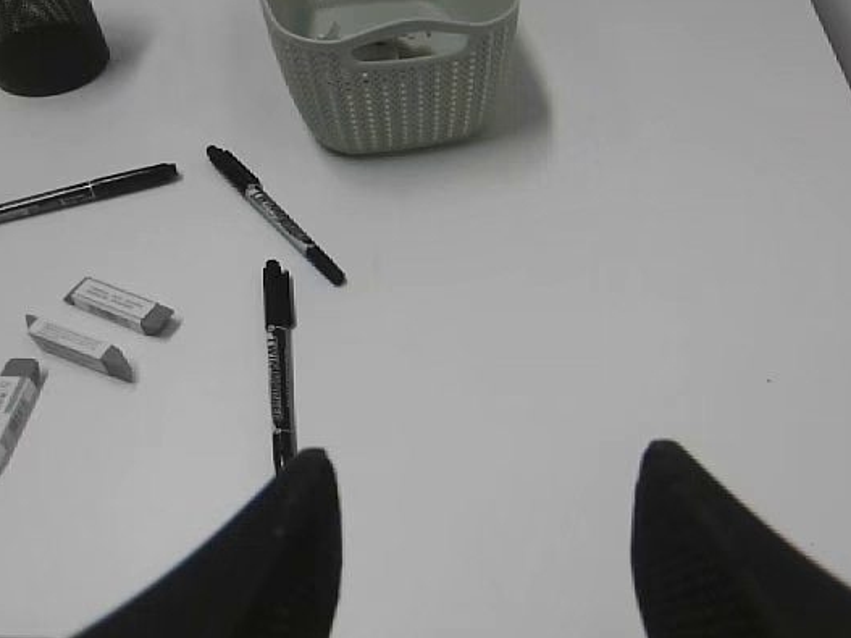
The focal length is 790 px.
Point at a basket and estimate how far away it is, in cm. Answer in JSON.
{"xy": [393, 67], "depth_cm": 45.2}
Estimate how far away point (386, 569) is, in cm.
35.2
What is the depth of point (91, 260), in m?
0.455
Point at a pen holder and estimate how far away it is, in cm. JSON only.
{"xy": [41, 39], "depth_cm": 51.9}
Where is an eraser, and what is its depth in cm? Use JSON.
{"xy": [55, 338], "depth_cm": 40.3}
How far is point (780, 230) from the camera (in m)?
0.488
